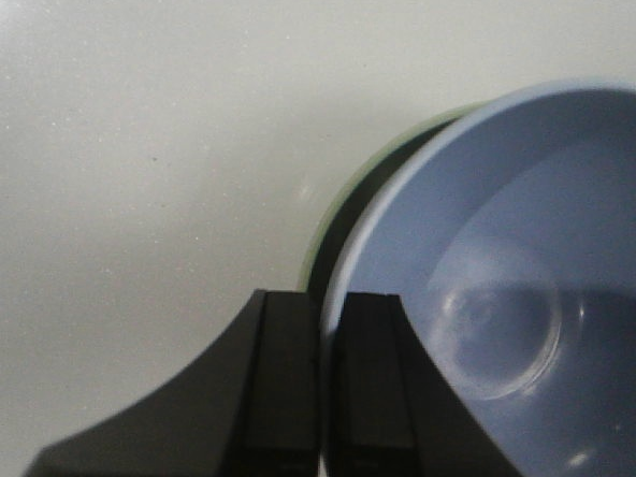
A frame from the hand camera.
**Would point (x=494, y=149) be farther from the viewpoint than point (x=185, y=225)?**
Nope.

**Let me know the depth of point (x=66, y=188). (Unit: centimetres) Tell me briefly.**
19.8 cm, roughly.

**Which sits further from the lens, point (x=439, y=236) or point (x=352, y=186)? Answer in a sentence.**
It would be point (x=352, y=186).

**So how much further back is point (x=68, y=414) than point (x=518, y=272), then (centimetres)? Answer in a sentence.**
My estimate is 3.6 cm.

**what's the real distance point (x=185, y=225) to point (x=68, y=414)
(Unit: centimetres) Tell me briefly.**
Roughly 8.5 cm.

